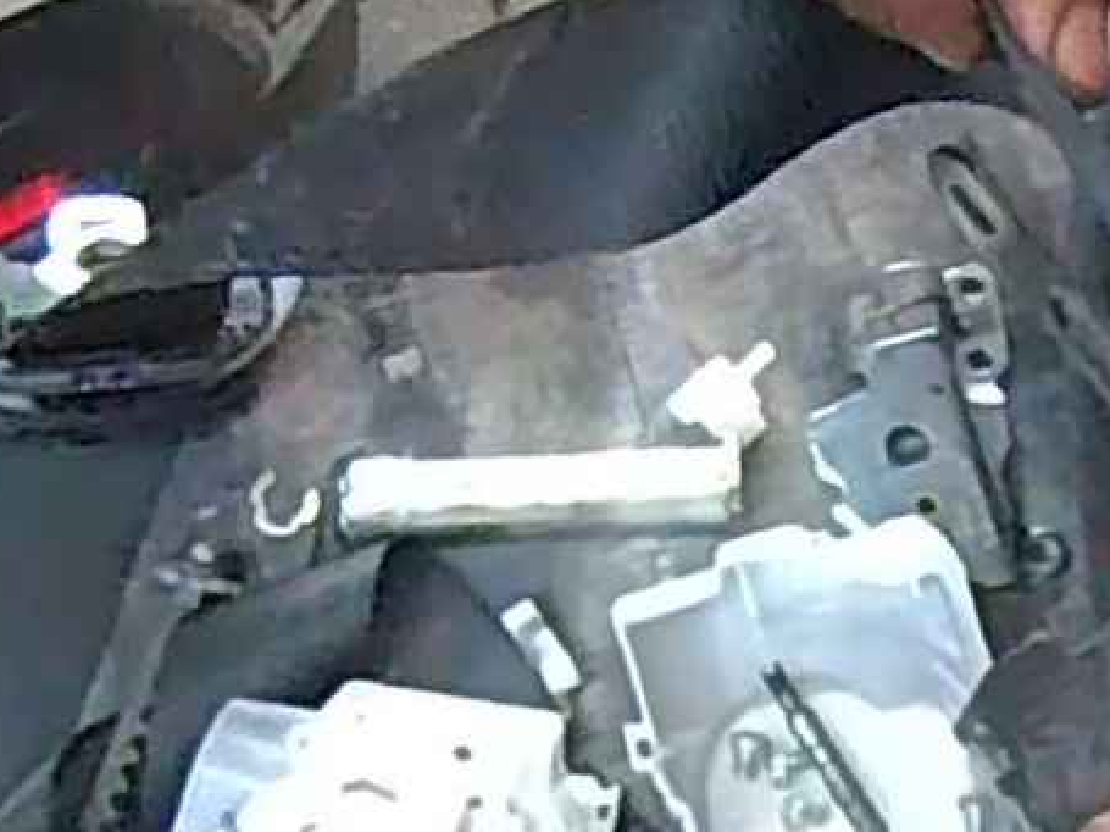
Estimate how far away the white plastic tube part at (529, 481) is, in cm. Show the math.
Opposite edges: (340, 537), (765, 414)
Physical size ≈ 10.8 cm
Apparent size = sqrt((765 - 340)^2 + (537 - 414)^2) = 442 px
Focal length ≈ 1930 px
Distance from the camera = focal length * physical size / apparent size = 1930 * 10.8 / 442 = 47.2 cm
